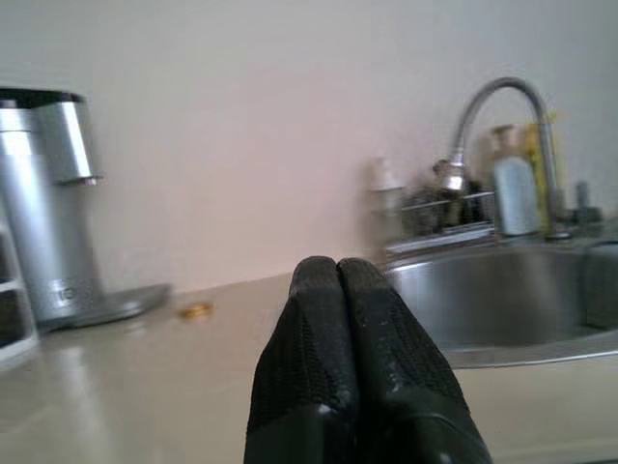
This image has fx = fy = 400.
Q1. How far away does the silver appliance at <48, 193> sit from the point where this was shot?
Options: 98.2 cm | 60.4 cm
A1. 60.4 cm

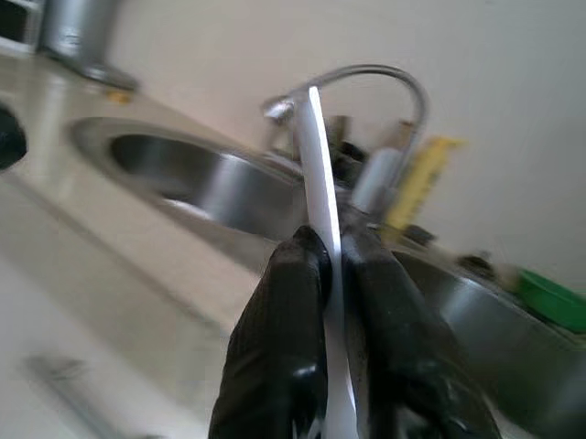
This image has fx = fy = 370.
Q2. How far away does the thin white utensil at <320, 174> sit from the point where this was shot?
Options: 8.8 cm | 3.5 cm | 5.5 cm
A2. 8.8 cm

